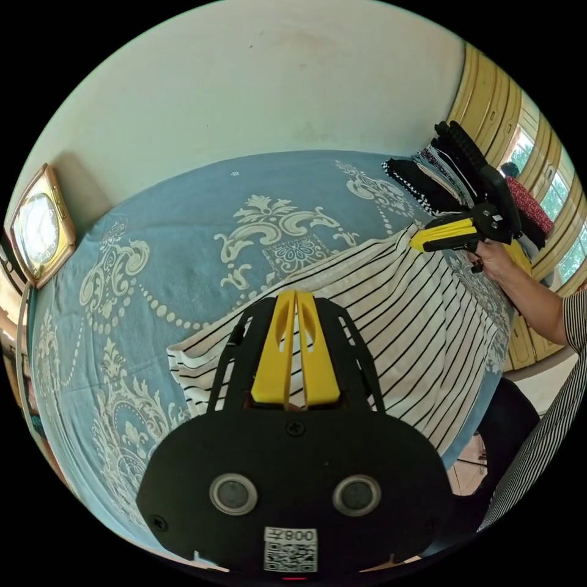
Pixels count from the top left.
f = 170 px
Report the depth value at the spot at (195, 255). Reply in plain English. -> I'd estimate 33.9 centimeters.
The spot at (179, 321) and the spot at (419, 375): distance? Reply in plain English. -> About 46.7 centimeters apart.
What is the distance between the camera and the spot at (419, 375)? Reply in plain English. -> It's 25.8 centimeters away.
